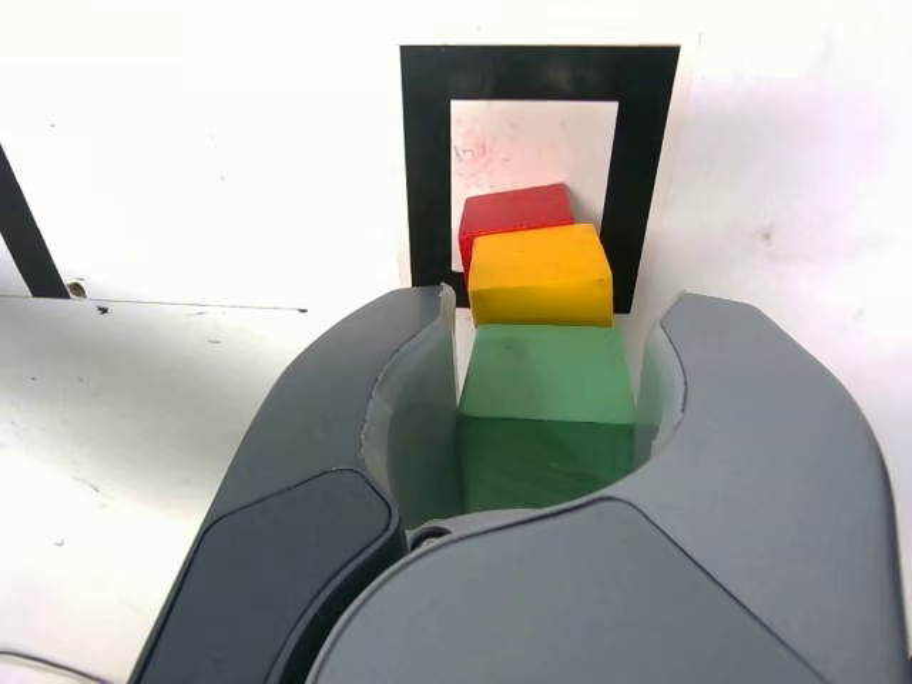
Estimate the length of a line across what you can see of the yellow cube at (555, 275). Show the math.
Actual span ≈ 4.0 cm
Opposite edges: (469, 275), (610, 275)
Apparent span = 610 - 469 = 141 px
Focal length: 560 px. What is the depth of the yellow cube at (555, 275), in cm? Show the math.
Distance from the camera = focal length * actual span / apparent span = 560 * 4.0 / 141 = 15.9 cm
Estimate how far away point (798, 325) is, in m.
0.242
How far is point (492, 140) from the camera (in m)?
0.212
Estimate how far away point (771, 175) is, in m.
0.209
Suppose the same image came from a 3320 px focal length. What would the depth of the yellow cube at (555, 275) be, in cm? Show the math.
Distance from the camera = focal length * actual span / apparent span = 3320 * 4.0 / 141 = 94.2 cm
